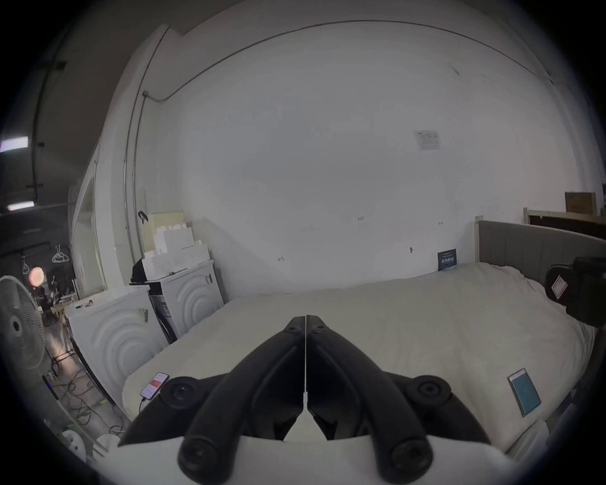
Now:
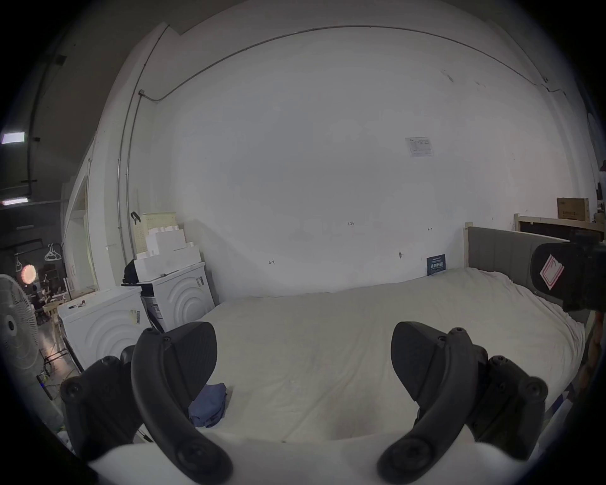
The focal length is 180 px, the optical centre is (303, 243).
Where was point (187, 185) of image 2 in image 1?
[195, 184]
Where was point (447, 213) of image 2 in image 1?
[457, 207]
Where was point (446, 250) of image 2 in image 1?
[457, 244]
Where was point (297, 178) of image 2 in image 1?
[305, 173]
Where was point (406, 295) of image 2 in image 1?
[418, 290]
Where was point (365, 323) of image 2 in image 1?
[377, 319]
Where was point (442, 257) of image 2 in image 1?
[453, 251]
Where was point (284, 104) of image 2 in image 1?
[290, 99]
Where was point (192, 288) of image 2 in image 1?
[200, 286]
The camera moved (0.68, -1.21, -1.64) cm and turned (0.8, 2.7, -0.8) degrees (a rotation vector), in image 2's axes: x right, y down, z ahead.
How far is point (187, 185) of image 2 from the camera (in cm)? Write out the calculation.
Same point in image 1: (195, 184)
Lens distortion: too large to triangulate
Depth ≈ 147.4 cm
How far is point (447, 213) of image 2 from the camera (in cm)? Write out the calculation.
Same point in image 1: (457, 207)
Lens distortion: too large to triangulate
Depth ≈ 108.6 cm
